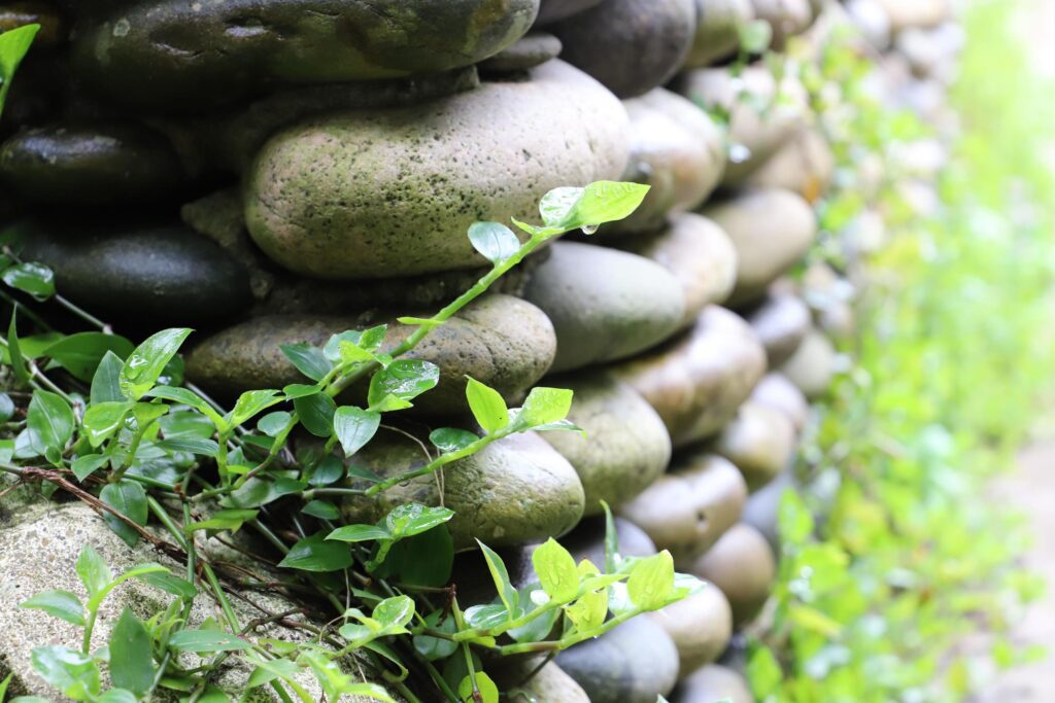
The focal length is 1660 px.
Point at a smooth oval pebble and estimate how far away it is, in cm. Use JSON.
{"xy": [429, 175], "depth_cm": 66.4}
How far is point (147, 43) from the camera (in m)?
0.66
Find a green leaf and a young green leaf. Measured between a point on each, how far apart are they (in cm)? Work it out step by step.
Green leaf: pixel (87, 352), depth ≈ 67.6 cm
Young green leaf: pixel (131, 655), depth ≈ 56.1 cm
Difference across the image ≈ 11.2 cm
Depth difference = 67.6 − 56.1 = 11.5 cm
Total distance = √(difference across the image² + depth difference²) = √(11.2² + 11.5²) = 16.1 cm
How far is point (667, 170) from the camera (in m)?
0.89
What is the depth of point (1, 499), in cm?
63.4
